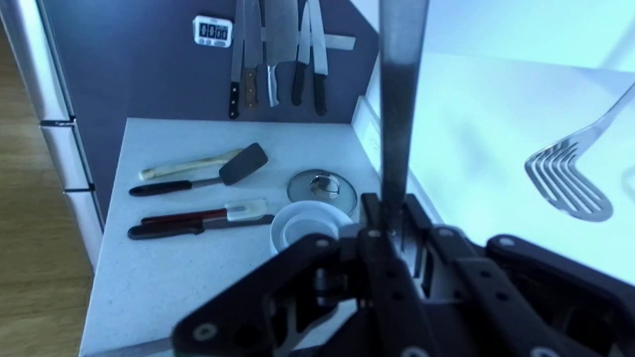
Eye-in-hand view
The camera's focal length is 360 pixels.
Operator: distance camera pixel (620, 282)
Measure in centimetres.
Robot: 10.1 centimetres
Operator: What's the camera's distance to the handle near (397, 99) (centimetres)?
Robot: 11.4 centimetres
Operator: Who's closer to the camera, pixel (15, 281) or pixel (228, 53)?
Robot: Pixel (228, 53)
